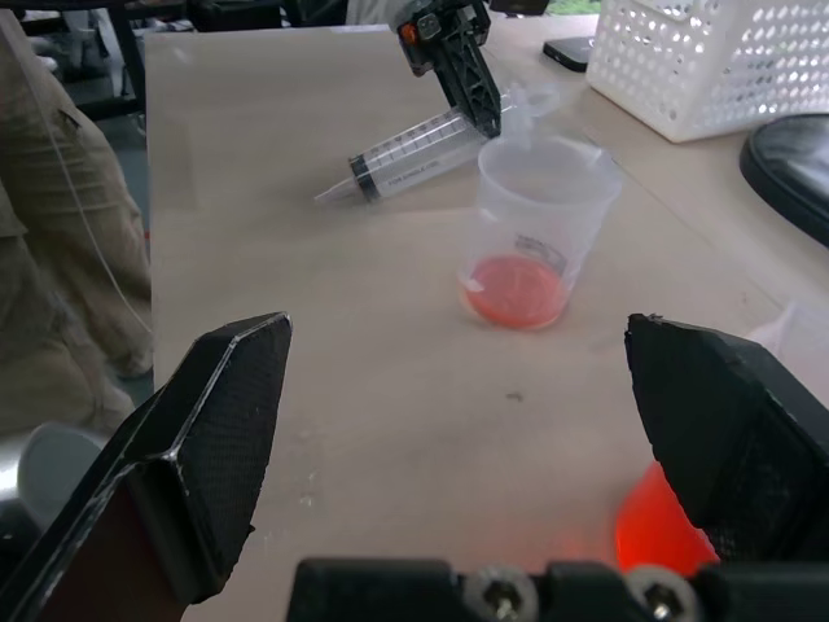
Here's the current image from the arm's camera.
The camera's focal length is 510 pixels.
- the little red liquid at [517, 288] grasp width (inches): 2.2
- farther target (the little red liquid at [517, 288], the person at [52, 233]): person
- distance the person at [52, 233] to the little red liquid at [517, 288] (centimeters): 81.7
